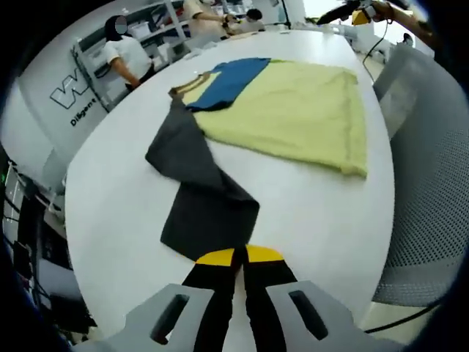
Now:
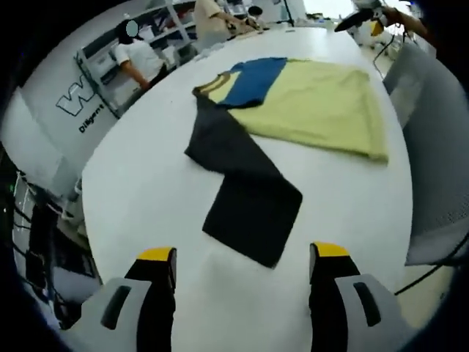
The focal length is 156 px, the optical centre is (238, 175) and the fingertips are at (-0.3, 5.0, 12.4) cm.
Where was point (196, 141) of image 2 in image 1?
[157, 145]
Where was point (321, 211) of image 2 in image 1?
[280, 228]
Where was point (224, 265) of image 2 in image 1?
[179, 277]
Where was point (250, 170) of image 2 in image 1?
[202, 178]
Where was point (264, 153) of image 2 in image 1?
[215, 161]
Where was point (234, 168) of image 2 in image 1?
[188, 176]
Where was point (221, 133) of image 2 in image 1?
[181, 138]
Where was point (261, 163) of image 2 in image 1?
[211, 172]
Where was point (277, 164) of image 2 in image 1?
[230, 174]
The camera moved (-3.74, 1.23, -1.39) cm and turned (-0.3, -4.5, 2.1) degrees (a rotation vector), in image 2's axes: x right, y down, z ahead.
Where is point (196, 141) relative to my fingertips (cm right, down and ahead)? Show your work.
Same point in image 1: (157, 145)
Lens distortion: too large to triangulate
Estimated depth ≈ 22.1 cm
Right of the camera ≈ -6.2 cm
Down from the camera ≈ -5.1 cm
Offset = (right, down, depth) - fingertips = (-6.2, -5.1, 22.1) - (-0.3, 5.0, 12.4) = (-5.9, -10.1, 9.7) cm
Would closing now pinch that exact spot? no
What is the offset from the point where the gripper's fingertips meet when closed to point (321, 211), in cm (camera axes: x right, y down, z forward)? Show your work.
Same point in image 1: (280, 228)
Lens distortion: too large to triangulate
Estimated depth ≈ 13.4 cm
Right of the camera ≈ 8.1 cm
Down from the camera ≈ 3.5 cm
Offset = (right, down, depth) - fingertips = (8.1, 3.5, 13.4) - (-0.3, 5.0, 12.4) = (8.4, -1.5, 1.0) cm
Would closing now pinch that exact spot? no
